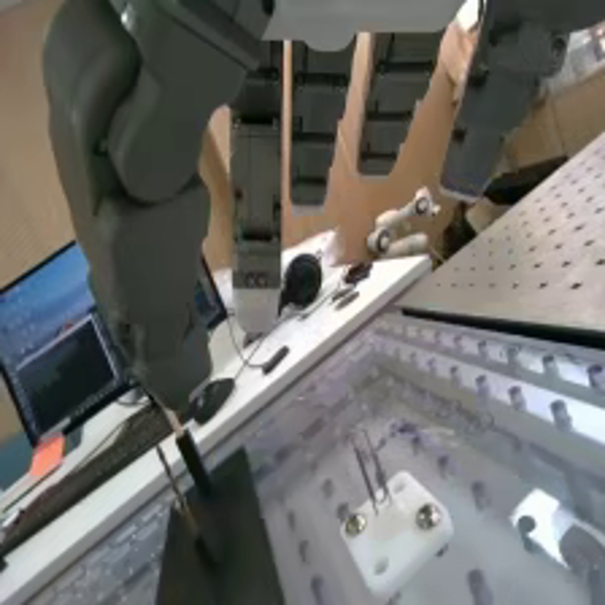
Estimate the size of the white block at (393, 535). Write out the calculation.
Actual size ≈ 3.8 cm
Edges: (362, 502), (421, 565)
Apparent size = sqrt((421 - 362)^2 + (565 - 502)^2) = 86 px
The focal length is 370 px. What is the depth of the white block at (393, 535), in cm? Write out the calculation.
Distance from the camera = focal length * actual size / apparent size = 370 * 3.8 / 86 = 16.3 cm
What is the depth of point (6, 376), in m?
0.914
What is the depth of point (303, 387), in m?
0.362
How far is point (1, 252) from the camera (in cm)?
226.0
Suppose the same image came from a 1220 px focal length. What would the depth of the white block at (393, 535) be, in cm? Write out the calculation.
Distance from the camera = focal length * actual size / apparent size = 1220 * 3.8 / 86 = 53.9 cm
